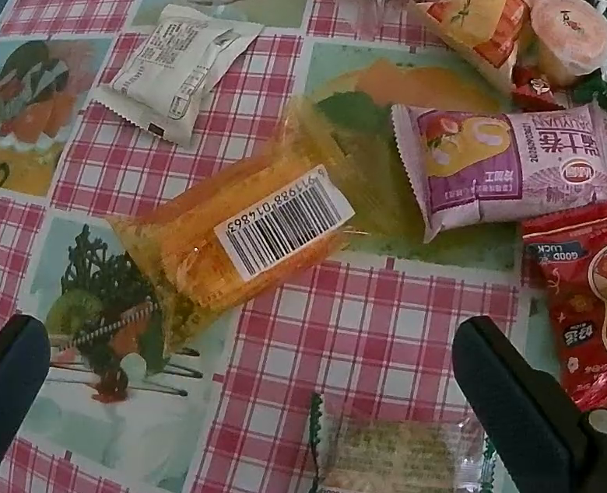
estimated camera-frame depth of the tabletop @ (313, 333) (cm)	22
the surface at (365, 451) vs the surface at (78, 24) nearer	surface at (365, 451)
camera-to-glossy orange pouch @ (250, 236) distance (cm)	19
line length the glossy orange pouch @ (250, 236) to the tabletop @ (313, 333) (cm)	6
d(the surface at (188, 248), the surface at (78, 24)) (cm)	23
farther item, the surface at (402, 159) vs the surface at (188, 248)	surface at (402, 159)
